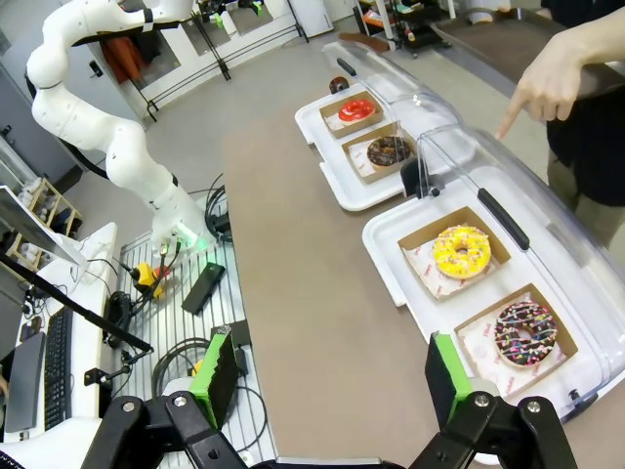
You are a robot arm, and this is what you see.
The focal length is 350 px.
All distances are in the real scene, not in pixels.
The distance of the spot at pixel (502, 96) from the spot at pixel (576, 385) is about two hundred twenty-eight centimetres.
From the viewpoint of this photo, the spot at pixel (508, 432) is eight centimetres away.
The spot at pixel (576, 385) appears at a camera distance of thirty-five centimetres.
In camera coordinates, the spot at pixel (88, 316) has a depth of sixty centimetres.
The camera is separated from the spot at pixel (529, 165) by one hundred sixty-seven centimetres.
